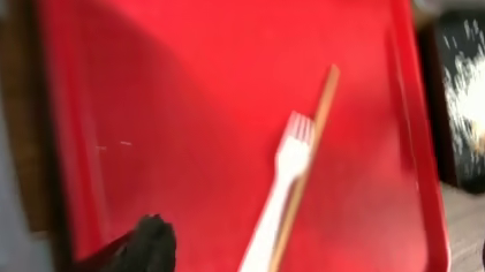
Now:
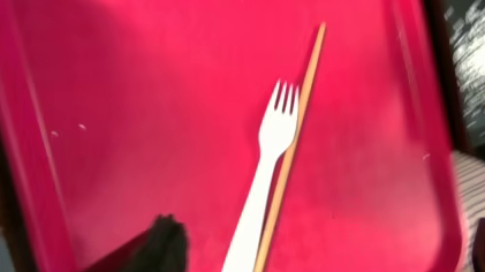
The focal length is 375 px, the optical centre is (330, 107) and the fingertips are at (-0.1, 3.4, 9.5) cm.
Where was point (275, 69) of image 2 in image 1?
[291, 102]
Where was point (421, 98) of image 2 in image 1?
[415, 134]
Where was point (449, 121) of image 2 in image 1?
[438, 154]
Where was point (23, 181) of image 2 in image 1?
[72, 188]
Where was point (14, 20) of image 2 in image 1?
[78, 46]
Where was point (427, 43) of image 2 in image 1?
[422, 87]
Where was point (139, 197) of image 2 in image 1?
[169, 209]
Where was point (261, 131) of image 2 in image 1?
[279, 155]
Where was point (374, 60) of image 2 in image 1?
[377, 100]
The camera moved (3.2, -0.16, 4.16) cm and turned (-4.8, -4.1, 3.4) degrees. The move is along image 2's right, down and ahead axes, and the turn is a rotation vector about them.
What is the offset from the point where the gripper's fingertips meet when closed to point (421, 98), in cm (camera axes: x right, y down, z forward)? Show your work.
Match in image 1: (415, 134)
Lens distortion: small
With the camera's turn undone = (415, 134) rotated by (4.8, 4.1, -3.4) degrees = (444, 97)
Parallax in x = 444 - 421 = 23 px
Pixels from centre = 444 - 330 = 114 px
Depth = (focal length * move right - pixels from centre * move ahead) / parallax = (375 * 3.2 - 114 * 4.16) / 23 = (1200 - 474.24) / 23 = 725.76 / 23 = 31.6 cm
Right of the camera = (x - centre x) * depth / focal length = (421 - 330) * 31.6 / 375 = 7.7 cm
Down from the camera = (y - centre y) * depth / focal length = (98 - 107) * 31.6 / 375 = -0.8 cm
From the fingertips = (right, down, depth) - fingertips = (7.7, -0.8, 31.6) - (-0.1, 3.4, 9.5) = (7.8, -4.2, 22.1) cm
If I closed now, would that point be between the fingertips? no
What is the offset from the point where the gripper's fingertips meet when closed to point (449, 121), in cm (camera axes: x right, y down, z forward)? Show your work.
Match in image 1: (438, 154)
Lens distortion: small
With the camera's turn undone = (438, 154) rotated by (4.8, 4.1, -3.4) degrees = (469, 116)
Parallax in x = 469 - 449 = 20 px
Pixels from centre = 469 - 330 = 139 px
Depth = (focal length * move right - pixels from centre * move ahead) / parallax = (375 * 3.2 - 139 * 4.16) / 20 = (1200 - 578.24) / 20 = 621.76 / 20 = 31.1 cm
Right of the camera = (x - centre x) * depth / focal length = (449 - 330) * 31.1 / 375 = 9.9 cm
Down from the camera = (y - centre y) * depth / focal length = (121 - 107) * 31.1 / 375 = 1.2 cm
From the fingertips = (right, down, depth) - fingertips = (9.9, 1.2, 31.1) - (-0.1, 3.4, 9.5) = (10.0, -2.2, 21.6) cm
If I closed now, would that point be between the fingertips? no
